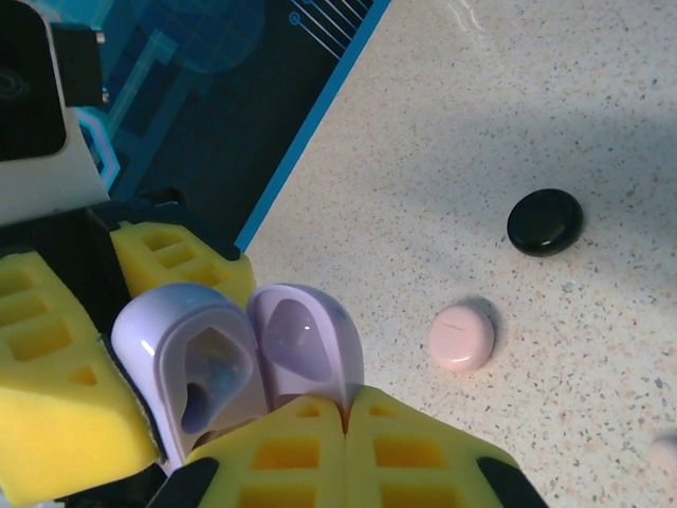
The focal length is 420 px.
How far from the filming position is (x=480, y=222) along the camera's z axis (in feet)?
1.11

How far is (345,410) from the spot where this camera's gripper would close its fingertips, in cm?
1.4

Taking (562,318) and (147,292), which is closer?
(147,292)

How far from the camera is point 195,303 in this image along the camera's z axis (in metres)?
0.08

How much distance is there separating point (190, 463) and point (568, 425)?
240mm

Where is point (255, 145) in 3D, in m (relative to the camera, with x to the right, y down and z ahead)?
(-0.138, -0.184, 0.675)

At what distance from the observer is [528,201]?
0.29m

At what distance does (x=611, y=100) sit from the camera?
0.29 meters

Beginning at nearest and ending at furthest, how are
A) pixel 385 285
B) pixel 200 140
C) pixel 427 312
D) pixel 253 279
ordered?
pixel 253 279, pixel 427 312, pixel 385 285, pixel 200 140

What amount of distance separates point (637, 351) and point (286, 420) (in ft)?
0.76

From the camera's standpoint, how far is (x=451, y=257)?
0.35 meters

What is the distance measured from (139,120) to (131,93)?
0.04 meters

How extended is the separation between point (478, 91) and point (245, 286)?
0.37 metres

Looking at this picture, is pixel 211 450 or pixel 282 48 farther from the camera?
pixel 282 48

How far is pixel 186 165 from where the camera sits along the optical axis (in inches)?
25.01

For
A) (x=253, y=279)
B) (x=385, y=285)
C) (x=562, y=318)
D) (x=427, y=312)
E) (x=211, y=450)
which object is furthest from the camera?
(x=385, y=285)

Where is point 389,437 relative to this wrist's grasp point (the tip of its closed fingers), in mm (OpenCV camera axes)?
(7, -4, -22)

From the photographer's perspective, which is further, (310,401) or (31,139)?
(31,139)

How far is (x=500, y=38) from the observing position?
407mm

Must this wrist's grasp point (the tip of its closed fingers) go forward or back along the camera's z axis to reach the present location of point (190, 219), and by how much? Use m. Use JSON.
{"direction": "forward", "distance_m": 0.047}

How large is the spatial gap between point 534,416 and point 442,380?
71 mm

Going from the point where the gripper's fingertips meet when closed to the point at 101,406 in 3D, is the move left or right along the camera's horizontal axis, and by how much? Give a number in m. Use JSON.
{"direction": "left", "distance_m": 0.044}

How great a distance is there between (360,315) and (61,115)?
1.012ft

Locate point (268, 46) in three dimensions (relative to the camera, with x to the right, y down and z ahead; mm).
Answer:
(-110, -325, 631)

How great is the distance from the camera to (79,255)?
0.14 m

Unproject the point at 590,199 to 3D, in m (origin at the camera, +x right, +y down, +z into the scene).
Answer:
(0.170, -0.040, 0.278)

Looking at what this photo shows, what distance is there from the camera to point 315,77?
68.5cm
